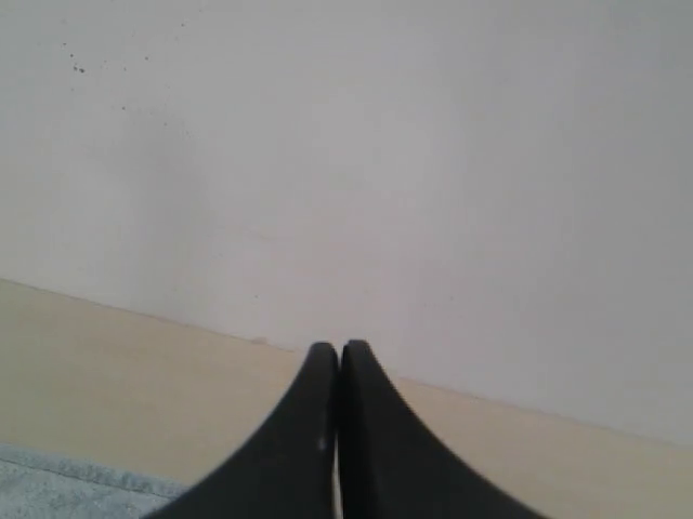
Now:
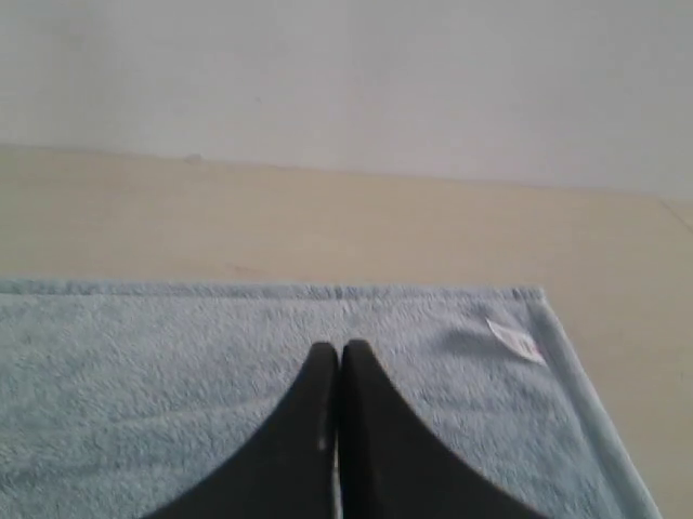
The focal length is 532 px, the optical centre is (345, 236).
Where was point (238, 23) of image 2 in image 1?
[335, 239]
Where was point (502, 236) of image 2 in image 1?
[573, 504]
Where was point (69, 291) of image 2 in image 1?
[128, 487]
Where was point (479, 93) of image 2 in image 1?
[554, 338]
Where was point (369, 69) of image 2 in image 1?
[448, 297]
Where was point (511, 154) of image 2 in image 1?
[585, 403]
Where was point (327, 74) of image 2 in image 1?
[407, 294]
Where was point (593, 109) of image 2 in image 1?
[675, 376]
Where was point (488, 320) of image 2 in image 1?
out of view
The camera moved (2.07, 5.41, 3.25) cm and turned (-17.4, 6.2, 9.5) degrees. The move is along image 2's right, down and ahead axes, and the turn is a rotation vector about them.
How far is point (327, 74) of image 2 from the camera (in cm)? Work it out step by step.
Match in image 1: (407, 294)
Lens distortion: small
With the camera's turn undone = (407, 294) rotated by (17.4, -6.2, -9.5) degrees = (345, 125)
Parallax in y = 125 − 74 = 51 px
Pixels from centre = 125 − 236 = -111 px
Depth = (focal length × move down − pixels from centre × move ahead) / parallax = (532 × 5.41 − (-111) × 3.25) / 51 = (2878.12 − (-360.75)) / 51 = 3238.87 / 51 = 63.5 cm
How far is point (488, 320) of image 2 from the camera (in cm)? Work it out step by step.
Match in image 1: out of view, so can't triangulate
Depth by eye ≈ 42.7 cm
